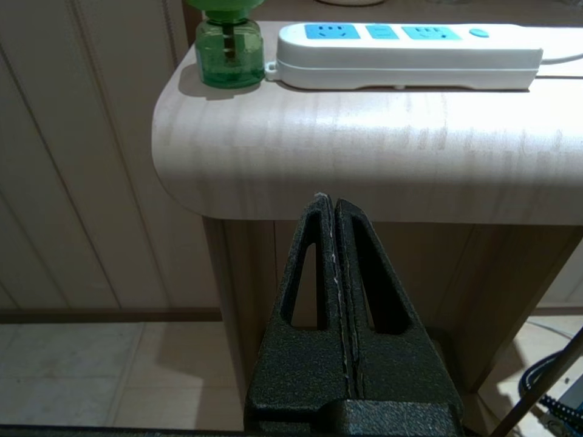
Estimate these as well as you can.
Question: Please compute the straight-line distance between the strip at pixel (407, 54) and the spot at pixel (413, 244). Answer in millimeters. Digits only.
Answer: 561

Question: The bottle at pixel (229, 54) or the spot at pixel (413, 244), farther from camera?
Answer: spot at pixel (413, 244)

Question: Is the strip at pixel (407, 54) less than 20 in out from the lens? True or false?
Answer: true

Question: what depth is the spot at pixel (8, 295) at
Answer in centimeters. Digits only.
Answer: 103.9

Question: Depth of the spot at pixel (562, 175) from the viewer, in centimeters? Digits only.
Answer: 23.4

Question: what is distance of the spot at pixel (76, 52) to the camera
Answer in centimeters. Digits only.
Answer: 60.9

